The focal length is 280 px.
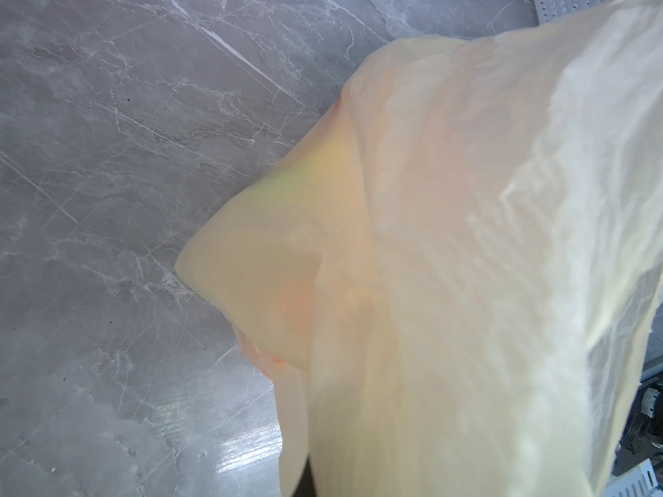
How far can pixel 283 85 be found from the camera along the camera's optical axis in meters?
0.311

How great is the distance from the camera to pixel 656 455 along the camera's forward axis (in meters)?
0.338

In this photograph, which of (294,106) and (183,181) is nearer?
(183,181)

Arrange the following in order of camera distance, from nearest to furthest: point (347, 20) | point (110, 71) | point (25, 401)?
point (25, 401), point (110, 71), point (347, 20)

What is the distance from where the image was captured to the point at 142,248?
264 millimetres

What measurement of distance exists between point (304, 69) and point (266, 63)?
1.66 inches

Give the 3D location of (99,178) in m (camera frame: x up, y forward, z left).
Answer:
(0.061, 0.265, 0.212)

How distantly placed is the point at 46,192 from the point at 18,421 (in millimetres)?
175

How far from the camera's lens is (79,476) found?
0.769 feet

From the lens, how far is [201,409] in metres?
0.256

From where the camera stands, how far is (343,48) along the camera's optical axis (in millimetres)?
332

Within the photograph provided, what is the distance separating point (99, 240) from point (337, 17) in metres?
0.343

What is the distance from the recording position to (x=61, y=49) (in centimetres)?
27.3

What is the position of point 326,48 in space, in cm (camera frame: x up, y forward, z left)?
(22.2, 32.7, 0.6)

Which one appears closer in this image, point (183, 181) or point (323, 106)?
point (183, 181)

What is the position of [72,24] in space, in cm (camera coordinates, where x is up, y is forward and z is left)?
(20.4, 27.8, 25.1)

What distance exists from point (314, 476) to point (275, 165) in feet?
0.874

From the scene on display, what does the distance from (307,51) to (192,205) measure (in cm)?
21.1

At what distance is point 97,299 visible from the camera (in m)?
0.252

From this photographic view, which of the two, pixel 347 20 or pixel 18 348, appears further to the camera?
pixel 347 20

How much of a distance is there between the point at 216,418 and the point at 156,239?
16.2cm

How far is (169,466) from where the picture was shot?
0.807 ft

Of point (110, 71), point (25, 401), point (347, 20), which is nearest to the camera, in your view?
point (25, 401)
